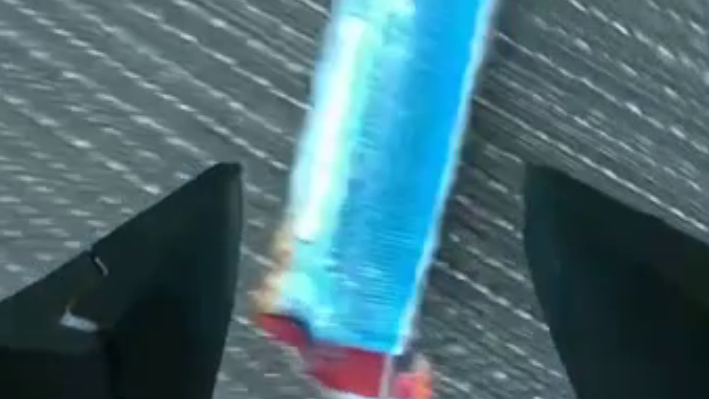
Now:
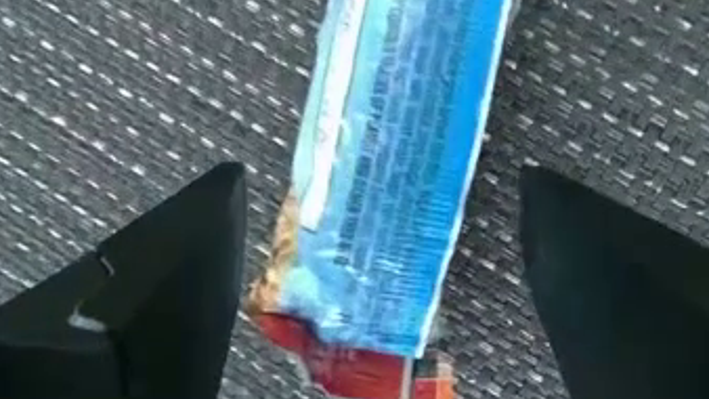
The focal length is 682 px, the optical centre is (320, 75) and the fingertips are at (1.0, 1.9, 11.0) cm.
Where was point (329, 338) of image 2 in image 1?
[322, 336]
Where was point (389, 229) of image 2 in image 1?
[374, 241]
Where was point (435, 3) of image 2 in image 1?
[415, 47]
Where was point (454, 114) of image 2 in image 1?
[431, 143]
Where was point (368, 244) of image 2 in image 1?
[355, 254]
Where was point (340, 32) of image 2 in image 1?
[334, 71]
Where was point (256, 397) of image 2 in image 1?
[252, 393]
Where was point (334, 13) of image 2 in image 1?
[329, 54]
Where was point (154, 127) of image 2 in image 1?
[166, 150]
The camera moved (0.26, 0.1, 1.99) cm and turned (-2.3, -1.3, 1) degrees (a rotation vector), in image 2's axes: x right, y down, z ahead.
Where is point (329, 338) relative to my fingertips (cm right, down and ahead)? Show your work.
In image 1: (322, 336)
Lens distortion: small
With the camera's turn undone = (322, 336) rotated by (2.3, 1.3, -1) degrees = (342, 305)
Parallax in y = 305 − 338 = -33 px
Pixels from centre = 305 − 75 = 230 px
Depth = (focal length × move down − pixels from centre × move ahead) / parallax = (682 × 0.1 − 230 × 1.99) / (-33) = (68.2 − 457.7) / (-33) = -389.5 / (-33) = 11.8 cm
Right of the camera = (x − centre x) × depth / focal length = (329 − 320) × 11.8 / 682 = 0.2 cm
Down from the camera = (y − centre y) × depth / focal length = (338 − 75) × 11.8 / 682 = 4.6 cm
From the fingertips = (right, down, depth) − fingertips = (0.2, 4.6, 11.8) − (1.0, 1.9, 11.0) = (-0.8, 2.7, 0.8) cm
Between the fingers? no
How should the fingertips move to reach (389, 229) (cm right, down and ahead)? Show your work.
In image 1: (374, 241)
Lens distortion: small
With the camera's turn undone = (374, 241) rotated by (2.3, 1.3, -1) degrees = (392, 211)
Parallax in y = 211 − 229 = -18 px
Pixels from centre = 211 − 75 = 136 px
Depth = (focal length × move down − pixels from centre × move ahead) / parallax = (682 × 0.1 − 136 × 1.99) / (-18) = (68.2 − 270.64) / (-18) = -202.44 / (-18) = 11.2 cm
Right of the camera = (x − centre x) × depth / focal length = (389 − 320) × 11.2 / 682 = 1.1 cm
Down from the camera = (y − centre y) × depth / focal length = (229 − 75) × 11.2 / 682 = 2.5 cm
From the fingertips = (right, down, depth) − fingertips = (1.1, 2.5, 11.2) − (1.0, 1.9, 11.0) = (0.1, 0.6, 0.2) cm
Between the fingers? yes
